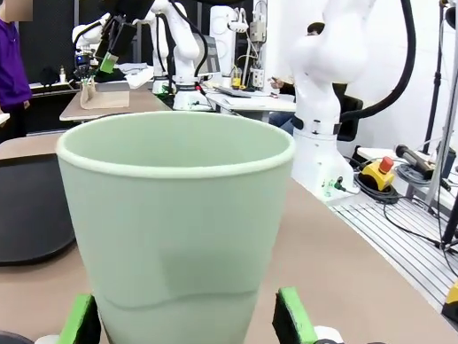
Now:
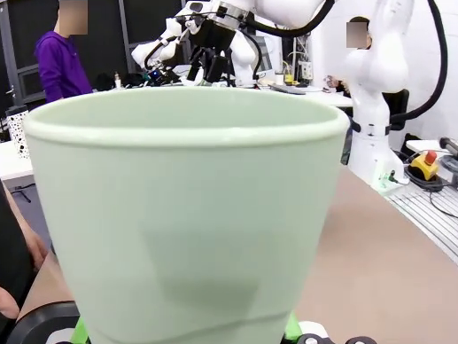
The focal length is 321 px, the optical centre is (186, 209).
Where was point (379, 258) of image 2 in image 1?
[314, 294]
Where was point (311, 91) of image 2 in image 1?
[257, 96]
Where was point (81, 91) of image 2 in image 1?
[14, 81]
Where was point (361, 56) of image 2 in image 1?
[310, 42]
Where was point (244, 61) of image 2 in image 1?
[187, 57]
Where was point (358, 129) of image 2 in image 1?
[300, 126]
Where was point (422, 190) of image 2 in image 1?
[374, 201]
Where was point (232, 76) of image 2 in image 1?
[173, 72]
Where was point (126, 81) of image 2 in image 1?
[70, 75]
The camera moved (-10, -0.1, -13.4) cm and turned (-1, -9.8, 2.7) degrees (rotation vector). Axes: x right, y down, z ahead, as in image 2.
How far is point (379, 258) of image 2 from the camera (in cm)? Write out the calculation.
Match in image 1: (314, 294)
Lens distortion: too large to triangulate
Depth by eye ≈ 37.5 cm
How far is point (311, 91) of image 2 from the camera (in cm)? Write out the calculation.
Match in image 1: (257, 96)
Lens distortion: too large to triangulate
Depth by eye ≈ 217.9 cm
